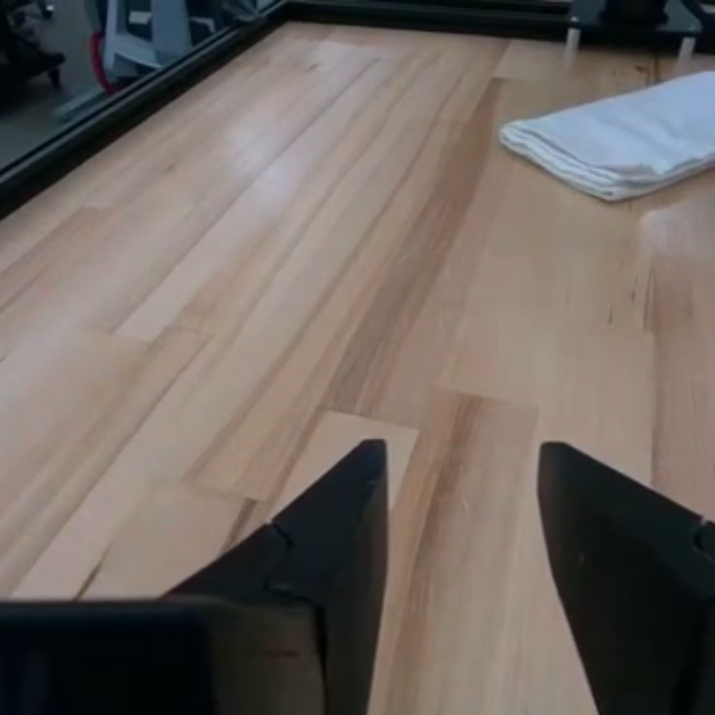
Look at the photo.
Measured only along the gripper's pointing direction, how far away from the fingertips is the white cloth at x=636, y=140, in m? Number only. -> 0.381
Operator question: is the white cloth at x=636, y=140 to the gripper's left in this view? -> No.
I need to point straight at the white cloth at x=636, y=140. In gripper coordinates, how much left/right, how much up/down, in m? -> 0.151 to the right and 0.049 up
